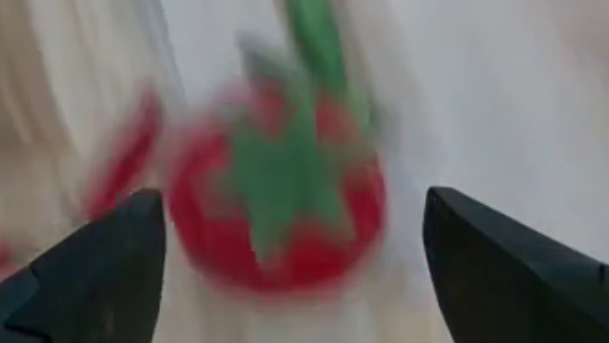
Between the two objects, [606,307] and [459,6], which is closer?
[606,307]

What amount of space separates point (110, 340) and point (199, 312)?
14.8cm

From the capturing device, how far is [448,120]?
0.232 m

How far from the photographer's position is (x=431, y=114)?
23.2 centimetres

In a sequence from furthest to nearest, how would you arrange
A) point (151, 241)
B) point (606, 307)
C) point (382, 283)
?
point (382, 283) → point (151, 241) → point (606, 307)

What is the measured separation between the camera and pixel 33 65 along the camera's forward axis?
23.3cm

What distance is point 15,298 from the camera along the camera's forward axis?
0.064m

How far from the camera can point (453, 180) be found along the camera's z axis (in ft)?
0.749

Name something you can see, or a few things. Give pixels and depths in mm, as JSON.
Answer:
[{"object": "red tomato", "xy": [277, 189], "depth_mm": 165}]

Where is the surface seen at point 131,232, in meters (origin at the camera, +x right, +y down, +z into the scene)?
(-0.025, 0.009, 0.084)

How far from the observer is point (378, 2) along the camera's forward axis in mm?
240

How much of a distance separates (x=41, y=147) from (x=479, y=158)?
0.554ft

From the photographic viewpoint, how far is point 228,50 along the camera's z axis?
0.235m

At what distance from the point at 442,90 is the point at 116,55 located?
0.427 ft

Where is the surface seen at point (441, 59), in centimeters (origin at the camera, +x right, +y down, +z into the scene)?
(5.2, -4.4, 23.6)

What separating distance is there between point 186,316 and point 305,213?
0.267 ft

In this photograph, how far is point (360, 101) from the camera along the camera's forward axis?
232 mm

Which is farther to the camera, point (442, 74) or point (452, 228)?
point (442, 74)
